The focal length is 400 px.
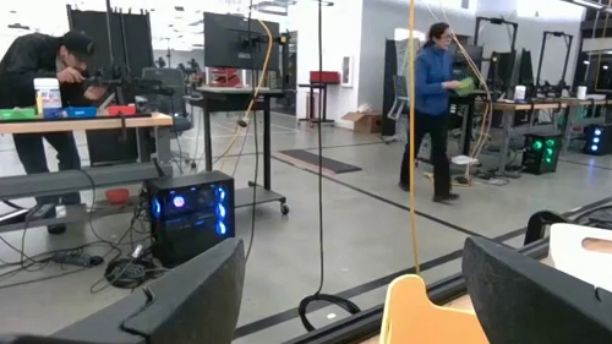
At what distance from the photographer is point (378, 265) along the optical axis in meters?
2.109

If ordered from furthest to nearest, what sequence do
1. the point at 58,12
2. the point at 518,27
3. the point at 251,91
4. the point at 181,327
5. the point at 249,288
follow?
1. the point at 518,27
2. the point at 58,12
3. the point at 251,91
4. the point at 249,288
5. the point at 181,327

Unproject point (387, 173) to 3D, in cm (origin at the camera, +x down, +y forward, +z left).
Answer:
(1.4, 378.1, -78.1)

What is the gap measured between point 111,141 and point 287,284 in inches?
44.70

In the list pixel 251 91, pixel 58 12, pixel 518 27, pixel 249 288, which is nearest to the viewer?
pixel 249 288

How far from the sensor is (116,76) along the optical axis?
1750 millimetres

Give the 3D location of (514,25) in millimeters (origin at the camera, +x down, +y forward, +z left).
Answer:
(-1751, 4675, -2492)

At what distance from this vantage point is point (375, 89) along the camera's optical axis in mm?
5605

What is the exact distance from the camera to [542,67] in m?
4.873

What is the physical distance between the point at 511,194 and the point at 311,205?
1698mm

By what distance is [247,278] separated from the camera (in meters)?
1.961

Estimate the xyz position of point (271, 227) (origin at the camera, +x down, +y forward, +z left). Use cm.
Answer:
(36.2, 259.6, 22.6)

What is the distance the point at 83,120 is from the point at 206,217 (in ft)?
2.495

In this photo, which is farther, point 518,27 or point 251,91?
point 518,27

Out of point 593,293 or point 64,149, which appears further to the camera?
point 64,149

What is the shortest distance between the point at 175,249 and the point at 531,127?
373.5 cm

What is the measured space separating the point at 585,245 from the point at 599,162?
185.97 inches

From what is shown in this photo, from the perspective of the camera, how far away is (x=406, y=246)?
233.1cm

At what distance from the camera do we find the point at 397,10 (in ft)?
17.986

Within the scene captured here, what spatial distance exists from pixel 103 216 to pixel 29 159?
1.701 ft

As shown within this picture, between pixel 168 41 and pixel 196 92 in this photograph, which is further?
pixel 168 41

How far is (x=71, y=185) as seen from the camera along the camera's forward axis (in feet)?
5.329

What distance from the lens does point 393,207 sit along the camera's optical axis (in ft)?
9.629
